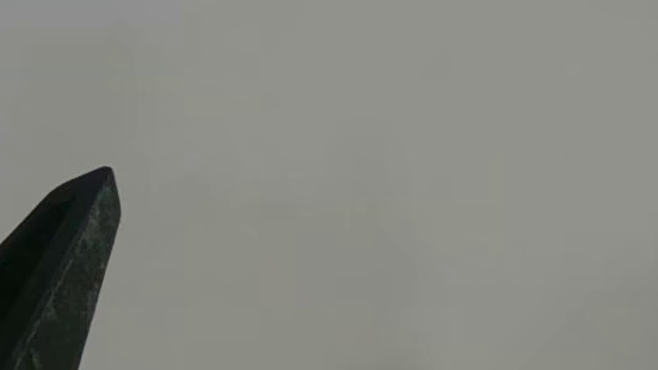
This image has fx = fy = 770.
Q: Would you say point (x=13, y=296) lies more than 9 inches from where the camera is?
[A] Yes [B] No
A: B
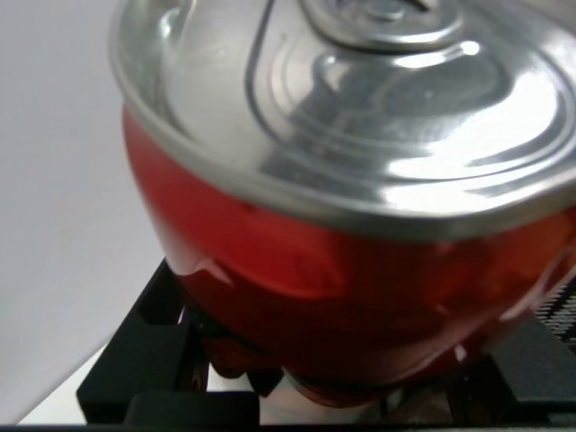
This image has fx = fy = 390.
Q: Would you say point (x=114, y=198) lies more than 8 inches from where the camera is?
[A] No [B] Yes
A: B
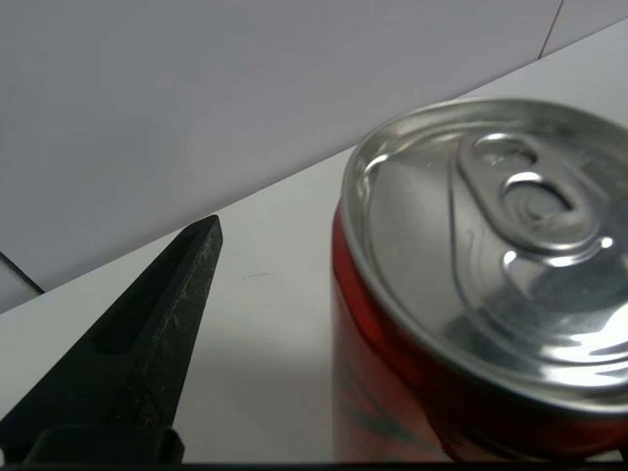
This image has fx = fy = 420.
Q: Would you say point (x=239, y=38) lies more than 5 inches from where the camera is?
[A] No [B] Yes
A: B
